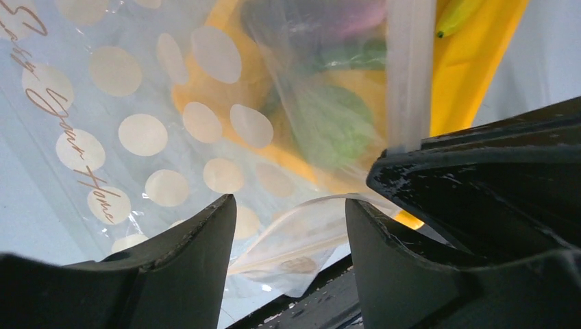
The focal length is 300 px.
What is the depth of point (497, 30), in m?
0.293
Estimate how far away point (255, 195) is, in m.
0.280
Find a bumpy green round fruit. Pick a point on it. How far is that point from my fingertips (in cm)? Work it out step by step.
Where the fingertips would meet: pixel (289, 202), depth ≈ 14.9 cm
Bumpy green round fruit: pixel (329, 114), depth ≈ 25.1 cm
Forward = object depth − fingertip depth = 25.1 − 14.9 = 10.2 cm
Right of the fingertips ≈ 3.3 cm
Down from the fingertips ≈ -6.2 cm
Total distance = √(forward² + right² + down²) = √(10.2² + 3.3² + (-6.2)²) = 12.4 cm
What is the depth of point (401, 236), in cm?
9.3
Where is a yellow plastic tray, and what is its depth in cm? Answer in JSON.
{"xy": [468, 53], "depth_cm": 30.7}
